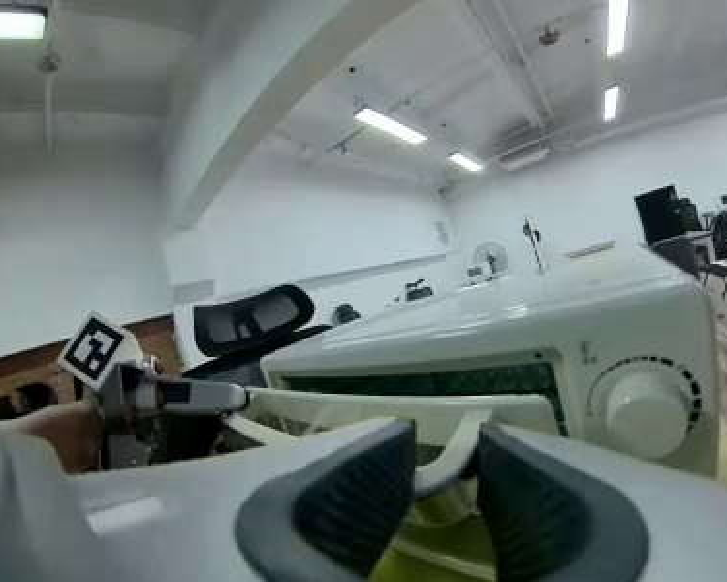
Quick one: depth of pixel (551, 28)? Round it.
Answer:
6 feet
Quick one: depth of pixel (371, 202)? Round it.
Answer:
15 feet
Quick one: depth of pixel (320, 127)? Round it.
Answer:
12 feet
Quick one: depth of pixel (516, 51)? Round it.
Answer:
8 feet
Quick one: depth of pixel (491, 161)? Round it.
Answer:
16 feet
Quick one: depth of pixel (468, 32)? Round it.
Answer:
7 feet
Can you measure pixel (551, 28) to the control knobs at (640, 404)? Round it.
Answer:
11 feet
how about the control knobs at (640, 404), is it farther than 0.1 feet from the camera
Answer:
Yes
